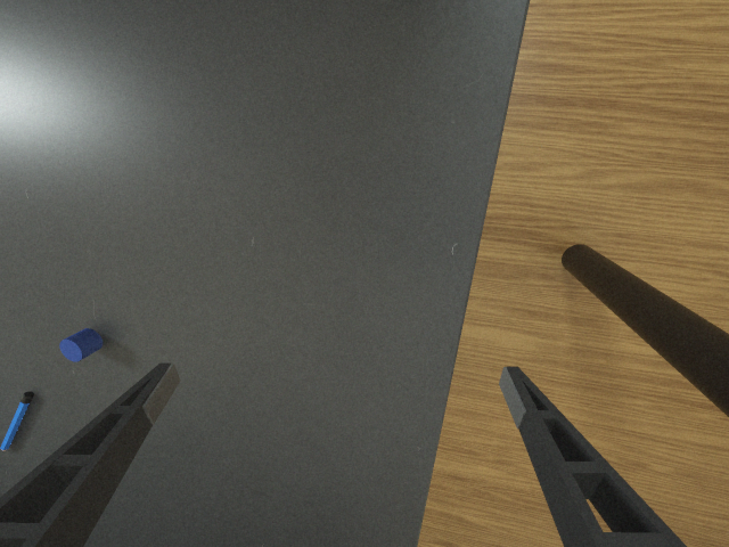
Looking through the camera, the pencil at 17,419 is about 42.9 cm away.
Pixel 461,268 lies at roughly 26.4 cm from the camera.
In this image, the depth of the cap at 81,344 is roughly 34.5 cm.
Of the two, pixel 591,429 and pixel 191,423, the one nearest the camera is pixel 191,423.
The estimated distance from the cap at 81,344 to the pencil at 17,419 is 20.4 cm.
